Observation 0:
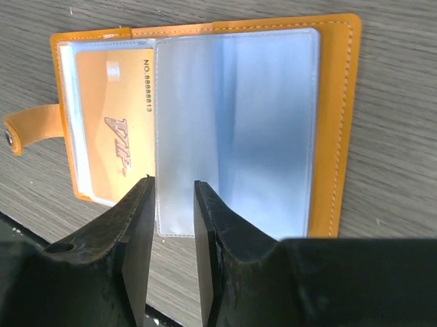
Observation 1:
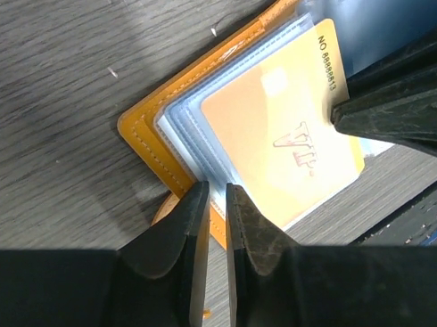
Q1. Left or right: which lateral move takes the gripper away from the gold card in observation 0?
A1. right

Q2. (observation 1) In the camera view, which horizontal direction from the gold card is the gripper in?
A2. left

